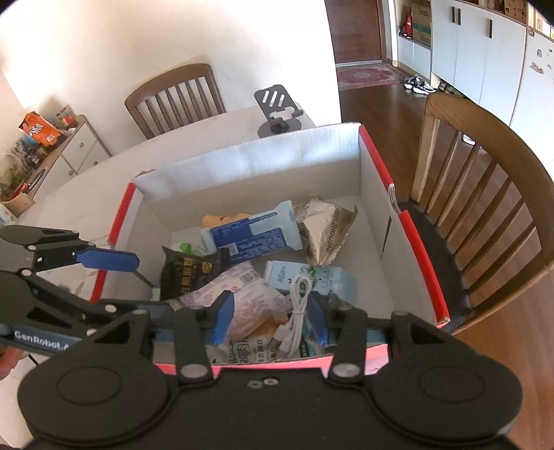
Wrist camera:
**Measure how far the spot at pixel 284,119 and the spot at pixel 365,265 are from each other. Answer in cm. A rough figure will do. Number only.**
28

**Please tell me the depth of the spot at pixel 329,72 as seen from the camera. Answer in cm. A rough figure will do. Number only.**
106

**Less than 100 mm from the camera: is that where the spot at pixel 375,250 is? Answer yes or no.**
no

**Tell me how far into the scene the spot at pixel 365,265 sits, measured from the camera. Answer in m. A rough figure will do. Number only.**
0.27

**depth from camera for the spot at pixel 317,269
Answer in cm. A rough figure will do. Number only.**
25

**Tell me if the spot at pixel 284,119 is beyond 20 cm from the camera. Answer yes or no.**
yes

